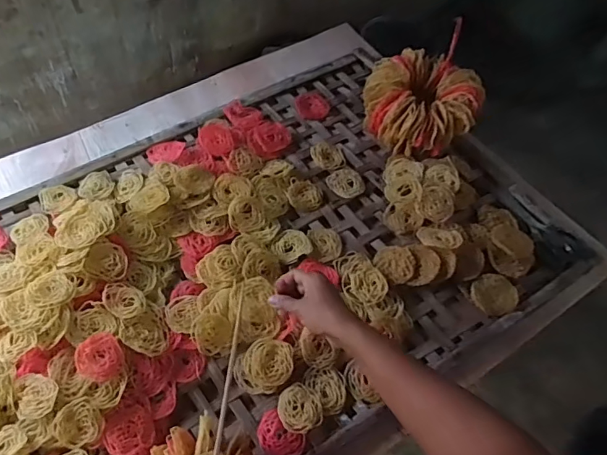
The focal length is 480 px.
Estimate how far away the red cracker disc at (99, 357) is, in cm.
66.6
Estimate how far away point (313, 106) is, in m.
0.98
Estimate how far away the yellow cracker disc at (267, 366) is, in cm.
70.6
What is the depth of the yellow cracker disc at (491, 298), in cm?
76.8
